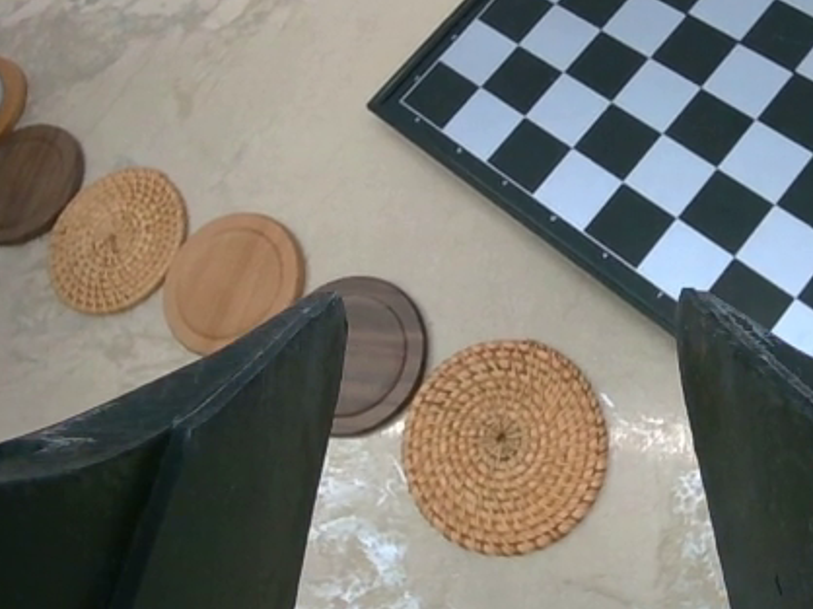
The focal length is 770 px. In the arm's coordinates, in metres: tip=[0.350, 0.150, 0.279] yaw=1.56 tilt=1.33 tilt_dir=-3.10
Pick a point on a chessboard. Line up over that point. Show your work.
Chessboard: at (767, 115)
Spot straight below the gripper: (627, 476)
Offset right in the image ≈ 0.088 m
Offset up in the image ≈ 0.180 m
Image right, in the arm's axes = (cos(yaw), sin(yaw)) = (cos(1.56), sin(1.56)) = (0.011, 1.000)
Image up, in the arm's axes = (-sin(yaw), cos(yaw)) = (-1.000, 0.011)
Move = offset right × image right + offset up × image up = 0.088 × (0.011, 1.000) + 0.180 × (-1.000, 0.011) = (-0.179, 0.090) m
New position = tip + move = (0.350, 0.150) + (-0.179, 0.090) = (0.171, 0.240) m
Length of the move = √((-0.179)² + 0.090²) = 0.200 m
Lined up before moving (within 0.02 m)? 0.200 ≥ 0.02, so no
